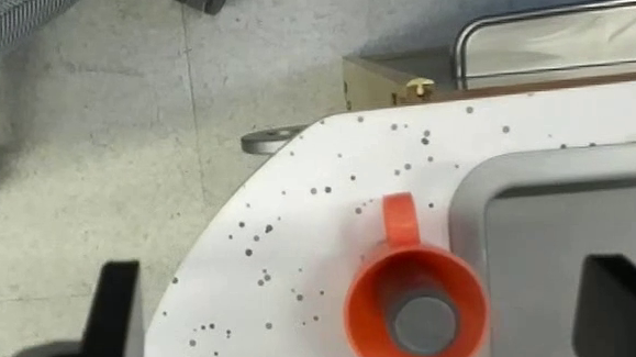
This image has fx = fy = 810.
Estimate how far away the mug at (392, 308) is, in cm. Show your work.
True span: about 5.4 cm
Edges: (349, 344), (455, 256)
Apparent span = sqrt((455 - 349)^2 + (344 - 256)^2) = 138 px
Distance = focal length * true span / apparent span = 810 * 5.4 / 138 = 31.7 cm
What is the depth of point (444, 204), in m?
0.351
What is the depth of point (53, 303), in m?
0.973
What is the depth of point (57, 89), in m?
0.927
